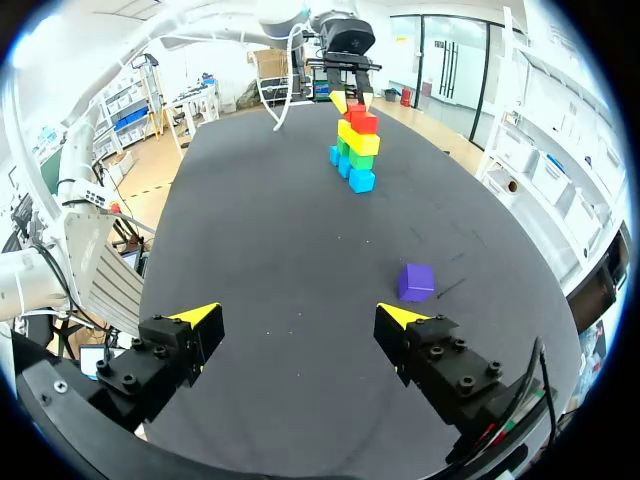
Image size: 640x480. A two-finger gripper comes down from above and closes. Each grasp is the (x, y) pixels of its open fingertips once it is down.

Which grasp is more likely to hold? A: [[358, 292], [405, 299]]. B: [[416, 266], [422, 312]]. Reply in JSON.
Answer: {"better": "B", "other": "finger_hits_object"}

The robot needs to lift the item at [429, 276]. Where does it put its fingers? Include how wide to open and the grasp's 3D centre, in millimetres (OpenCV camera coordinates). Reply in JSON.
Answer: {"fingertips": [[409, 319], [422, 263]], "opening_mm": 76, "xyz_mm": [120, 61, 203]}

